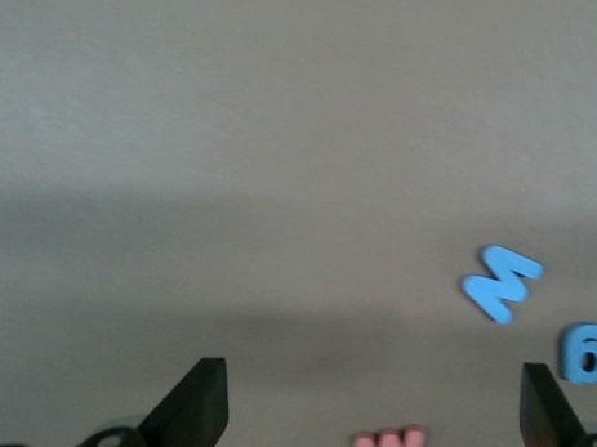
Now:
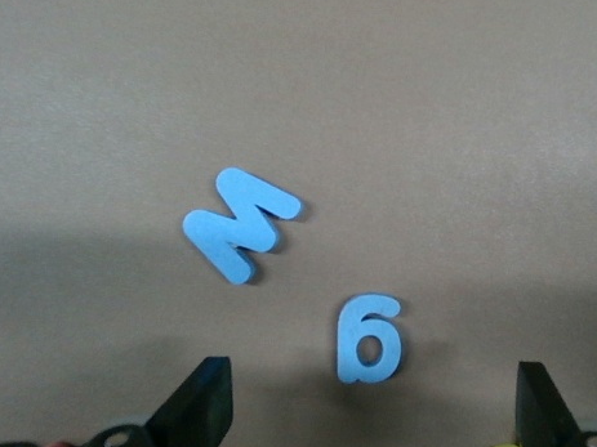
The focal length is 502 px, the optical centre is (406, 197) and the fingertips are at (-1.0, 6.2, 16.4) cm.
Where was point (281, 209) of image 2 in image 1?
[529, 272]
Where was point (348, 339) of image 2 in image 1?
[574, 355]
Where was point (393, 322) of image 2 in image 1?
out of view
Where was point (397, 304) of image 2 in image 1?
out of view
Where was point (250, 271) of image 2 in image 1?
[510, 314]
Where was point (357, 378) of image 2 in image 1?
[583, 380]
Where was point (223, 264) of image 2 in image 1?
[492, 311]
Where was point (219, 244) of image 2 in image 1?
[490, 298]
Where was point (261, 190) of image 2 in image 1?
[514, 259]
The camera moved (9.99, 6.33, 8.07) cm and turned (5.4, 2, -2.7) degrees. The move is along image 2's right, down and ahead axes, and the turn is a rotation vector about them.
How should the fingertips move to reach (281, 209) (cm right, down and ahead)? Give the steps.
Match in image 1: (529, 272)
Lens distortion: small
Corrected for the turn = (529, 272) rotated by (-5.4, -2, 2.7) degrees = (508, 326)
Shift in x = 508 - 281 = 227 px
Pixels from centre = 508 - 406 = 102 px
Depth = (focal length * move right - pixels from centre * move ahead) / shift = (502 * 9.99 - 102 * 8.07) / 227 = (5014.98 - 823.14) / 227 = 4191.84 / 227 = 18.5 cm
Right of the camera = (x - centre x) * depth / focal length = (281 - 406) * 18.5 / 502 = -4.6 cm
Down from the camera = (y - centre y) * depth / focal length = (209 - 197) * 18.5 / 502 = 0.4 cm
Offset = (right, down, depth) - fingertips = (-4.6, 0.4, 18.5) - (-1.0, 6.2, 16.4) = (-3.6, -5.8, 2.1) cm
Between the fingers? no
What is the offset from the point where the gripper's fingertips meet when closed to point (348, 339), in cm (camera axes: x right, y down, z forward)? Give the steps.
Match in image 1: (574, 355)
Lens distortion: small
Corrected for the turn = (574, 355) rotated by (-5.4, -2, 2.7) degrees = (551, 414)
Shift in x = 551 - 348 = 203 px
Pixels from centre = 551 - 406 = 145 px
Depth = (focal length * move right - pixels from centre * move ahead) / shift = (502 * 9.99 - 145 * 8.07) / 203 = (5014.98 - 1170.15) / 203 = 3844.83 / 203 = 18.9 cm
Right of the camera = (x - centre x) * depth / focal length = (348 - 406) * 18.9 / 502 = -2.2 cm
Down from the camera = (y - centre y) * depth / focal length = (339 - 197) * 18.9 / 502 = 5.3 cm
Offset = (right, down, depth) - fingertips = (-2.2, 5.3, 18.9) - (-1.0, 6.2, 16.4) = (-1.2, -0.9, 2.5) cm
Between the fingers? no
